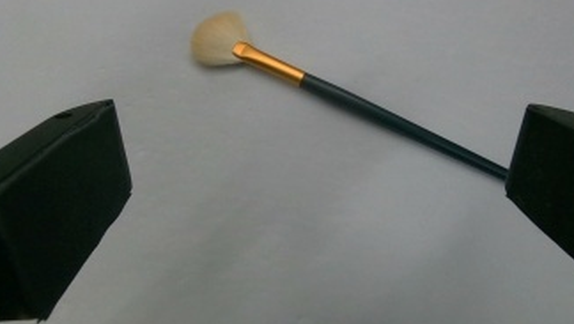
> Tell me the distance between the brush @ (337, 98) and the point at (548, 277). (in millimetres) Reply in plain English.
Estimated: 117 mm.
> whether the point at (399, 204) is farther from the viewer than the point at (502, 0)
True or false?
false
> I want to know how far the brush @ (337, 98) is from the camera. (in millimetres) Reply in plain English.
It's roughly 175 mm from the lens.
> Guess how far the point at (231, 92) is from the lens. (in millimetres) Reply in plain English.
Around 178 mm.
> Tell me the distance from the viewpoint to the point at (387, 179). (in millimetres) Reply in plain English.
169 mm.
